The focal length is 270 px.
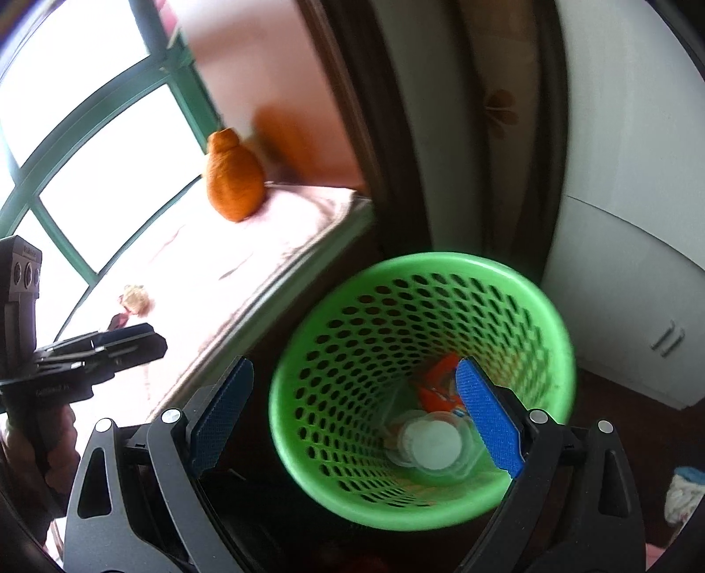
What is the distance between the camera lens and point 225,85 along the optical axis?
30.3cm

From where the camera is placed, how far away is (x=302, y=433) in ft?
0.76

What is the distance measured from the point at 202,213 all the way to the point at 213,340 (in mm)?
388

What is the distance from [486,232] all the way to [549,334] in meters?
0.51

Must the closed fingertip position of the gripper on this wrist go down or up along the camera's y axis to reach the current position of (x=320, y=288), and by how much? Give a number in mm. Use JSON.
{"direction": "up", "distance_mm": 32}

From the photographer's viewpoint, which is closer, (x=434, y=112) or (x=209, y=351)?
(x=209, y=351)

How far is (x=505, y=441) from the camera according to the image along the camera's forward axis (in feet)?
0.21

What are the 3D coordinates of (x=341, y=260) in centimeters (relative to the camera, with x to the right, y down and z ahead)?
(-1.5, -2.8, 31.4)

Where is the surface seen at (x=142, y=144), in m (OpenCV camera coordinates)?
(-0.689, -0.455, 0.585)

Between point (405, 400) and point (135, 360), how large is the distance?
370mm

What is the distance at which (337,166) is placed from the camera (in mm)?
303

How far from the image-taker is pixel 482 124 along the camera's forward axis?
1.342ft

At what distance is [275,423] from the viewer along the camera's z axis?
217mm

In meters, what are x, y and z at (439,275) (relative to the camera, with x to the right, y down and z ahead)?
(0.096, -0.011, 0.296)

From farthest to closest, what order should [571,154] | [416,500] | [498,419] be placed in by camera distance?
[571,154]
[416,500]
[498,419]

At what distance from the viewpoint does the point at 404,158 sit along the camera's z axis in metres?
0.30

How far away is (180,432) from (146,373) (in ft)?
0.88

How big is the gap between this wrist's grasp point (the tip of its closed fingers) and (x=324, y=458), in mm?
162

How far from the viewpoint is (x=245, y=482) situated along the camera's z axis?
29.8cm

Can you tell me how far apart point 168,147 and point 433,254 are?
904mm

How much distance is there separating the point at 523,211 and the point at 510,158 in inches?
5.41

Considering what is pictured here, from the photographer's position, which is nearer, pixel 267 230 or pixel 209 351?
pixel 209 351

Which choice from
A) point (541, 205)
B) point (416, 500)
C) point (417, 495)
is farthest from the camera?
point (541, 205)

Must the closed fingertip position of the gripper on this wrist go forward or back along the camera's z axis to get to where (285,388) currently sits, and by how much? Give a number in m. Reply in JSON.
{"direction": "forward", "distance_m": 0.120}

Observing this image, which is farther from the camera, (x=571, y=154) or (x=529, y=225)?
(x=529, y=225)

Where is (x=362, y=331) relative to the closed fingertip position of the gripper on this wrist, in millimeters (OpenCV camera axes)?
(9, 23, 215)

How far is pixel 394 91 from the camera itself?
249 mm
